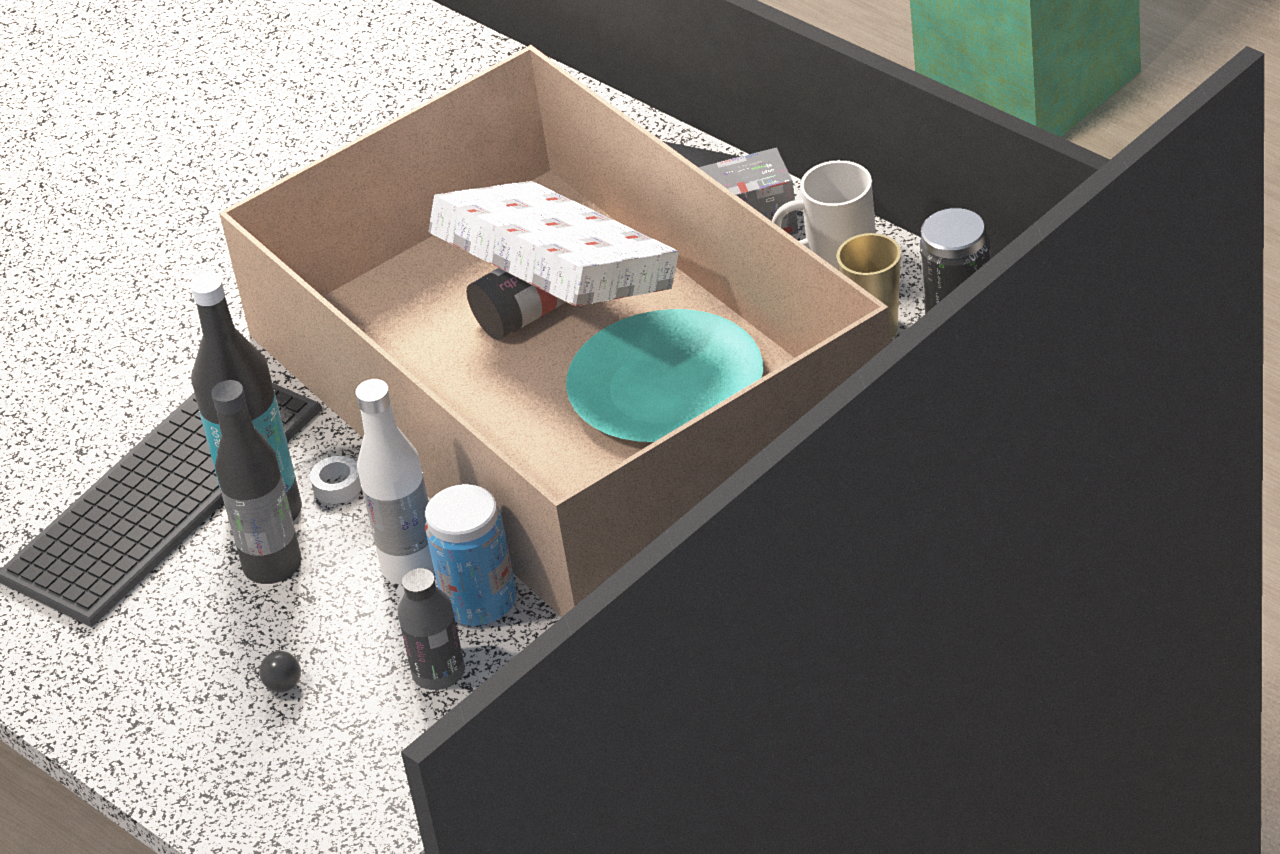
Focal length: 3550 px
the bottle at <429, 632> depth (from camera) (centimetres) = 332
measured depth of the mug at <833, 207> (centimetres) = 369
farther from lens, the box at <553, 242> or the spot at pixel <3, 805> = spot at pixel <3, 805>
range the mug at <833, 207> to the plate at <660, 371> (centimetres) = 25
